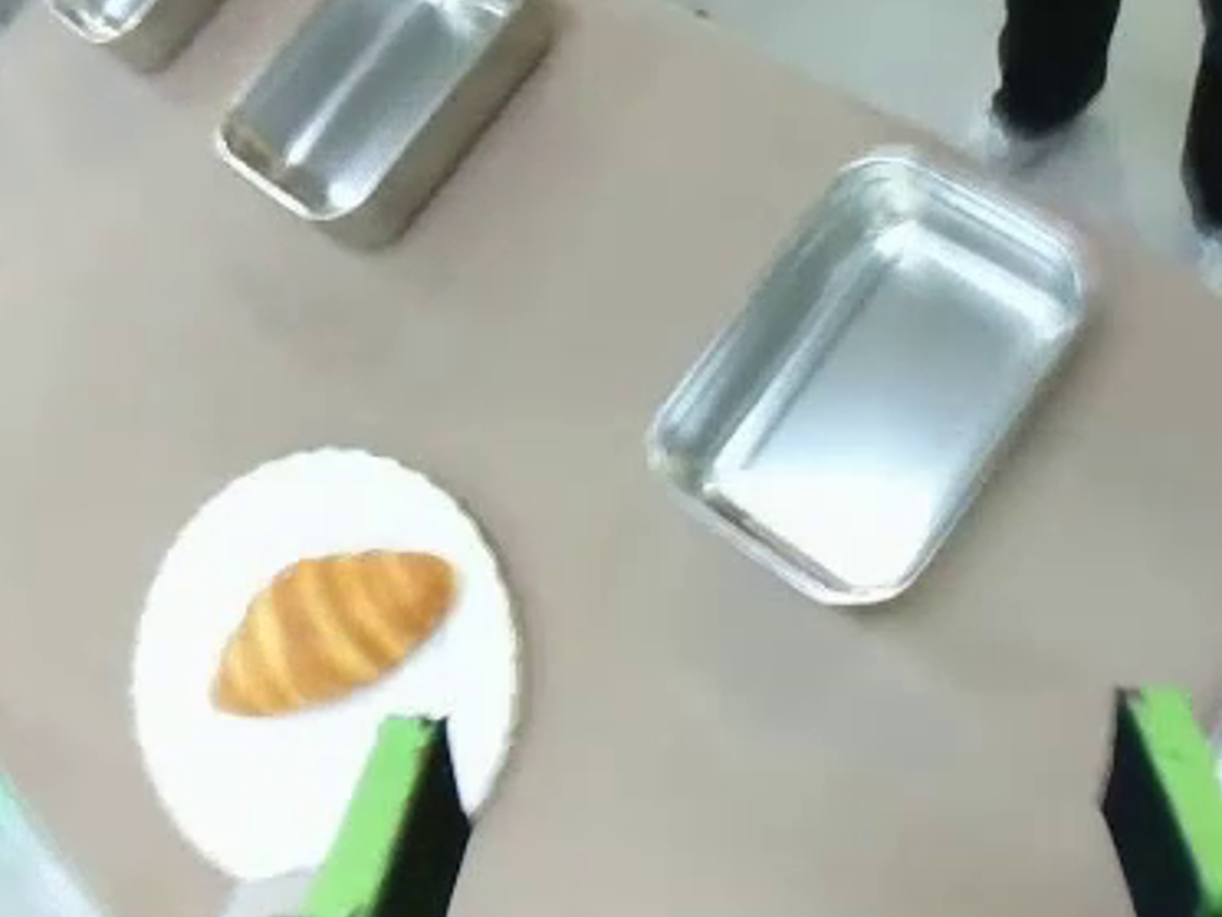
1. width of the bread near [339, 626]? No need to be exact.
roughly 66 millimetres
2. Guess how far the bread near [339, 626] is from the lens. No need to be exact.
520 millimetres or so.
